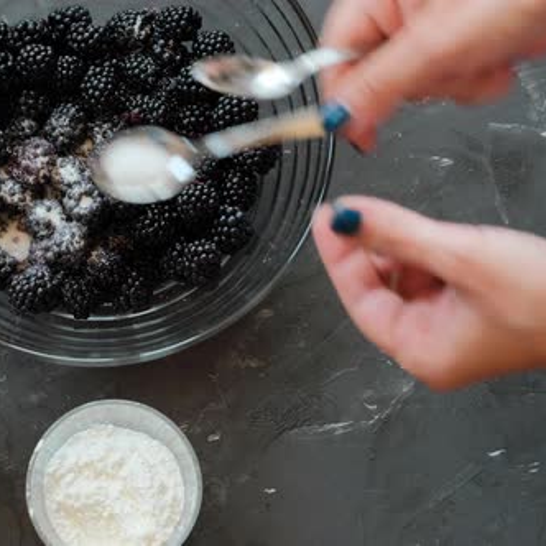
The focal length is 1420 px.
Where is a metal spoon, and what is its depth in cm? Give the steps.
Location: (181, 155)
Edge pixels: (96, 178), (346, 112)
Apparent size = sqrt((346 - 96)**2 + (178 - 112)**2) = 259 px
Physical size ~ 11.1 cm
Depth = focal length * physical size / apparent size = 1420 * 11.1 / 259 = 60.9 cm
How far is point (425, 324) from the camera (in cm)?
53.0
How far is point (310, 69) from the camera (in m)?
0.587
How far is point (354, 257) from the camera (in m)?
0.541
